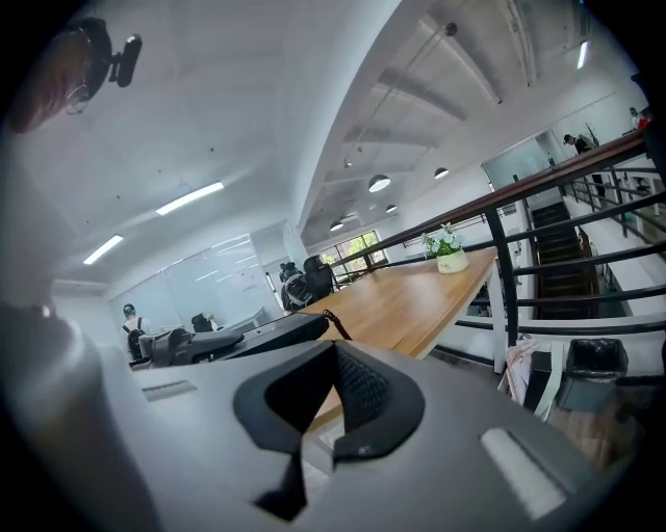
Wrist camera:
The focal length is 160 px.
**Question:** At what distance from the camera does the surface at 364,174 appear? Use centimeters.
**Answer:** Approximately 479.9cm.

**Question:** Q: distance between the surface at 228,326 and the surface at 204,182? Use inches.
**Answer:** I'd say 113.9in.

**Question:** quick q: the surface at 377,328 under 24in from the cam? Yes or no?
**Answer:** Yes.

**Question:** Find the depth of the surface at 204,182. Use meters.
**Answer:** Approximately 2.501m.

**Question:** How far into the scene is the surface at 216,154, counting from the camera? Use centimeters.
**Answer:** Looks like 213.3cm.

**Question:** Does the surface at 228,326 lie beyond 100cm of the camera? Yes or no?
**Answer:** Yes.

